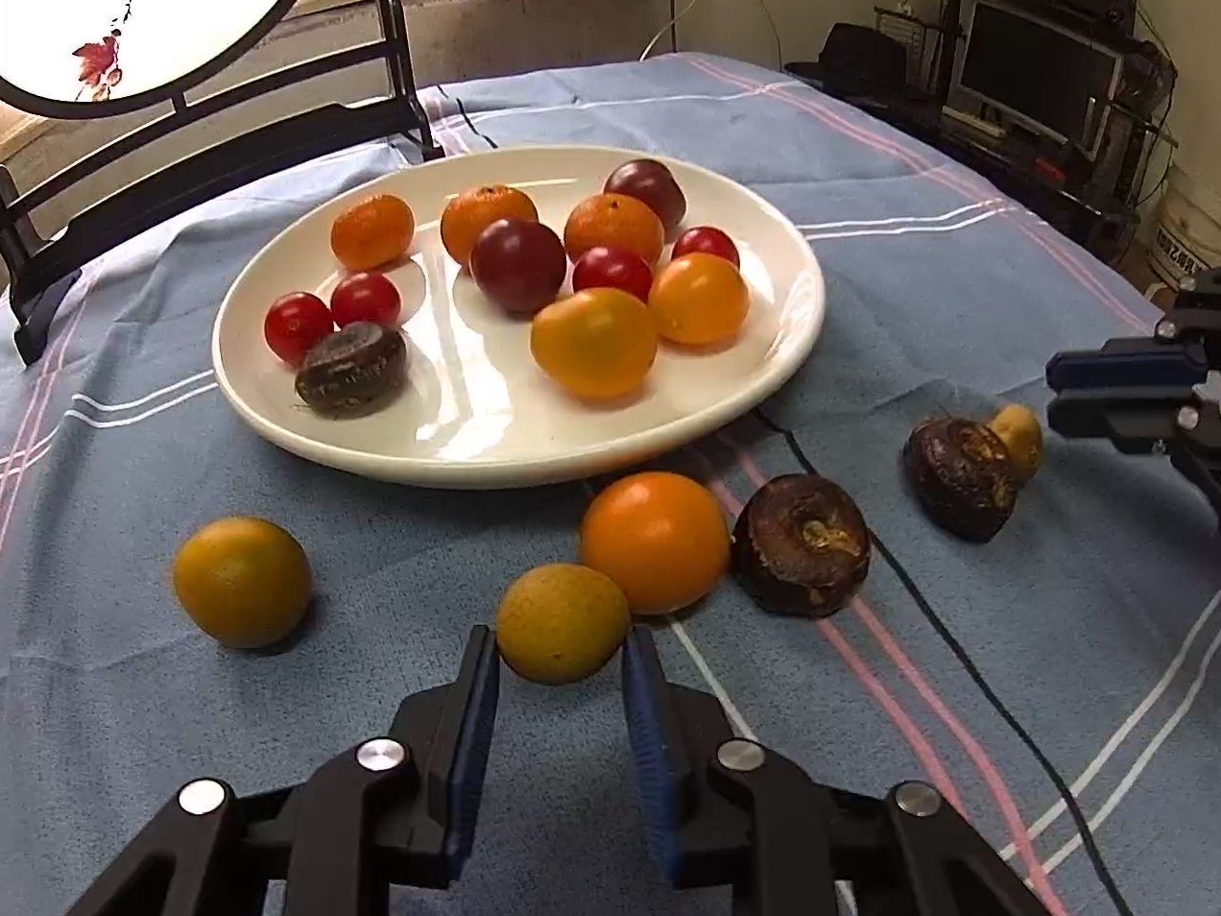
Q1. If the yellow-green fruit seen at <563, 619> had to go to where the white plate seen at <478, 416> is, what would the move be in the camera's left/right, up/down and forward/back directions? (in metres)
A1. left 0.029, up 0.052, forward 0.090

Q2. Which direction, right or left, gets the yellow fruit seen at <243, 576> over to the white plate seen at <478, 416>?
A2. right

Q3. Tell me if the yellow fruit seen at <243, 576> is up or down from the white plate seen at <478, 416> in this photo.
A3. down

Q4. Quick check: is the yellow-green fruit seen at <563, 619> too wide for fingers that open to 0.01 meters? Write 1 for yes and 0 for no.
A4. 1

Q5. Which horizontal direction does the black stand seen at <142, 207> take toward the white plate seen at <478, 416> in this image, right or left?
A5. right

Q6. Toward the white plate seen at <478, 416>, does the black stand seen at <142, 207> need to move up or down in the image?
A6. down

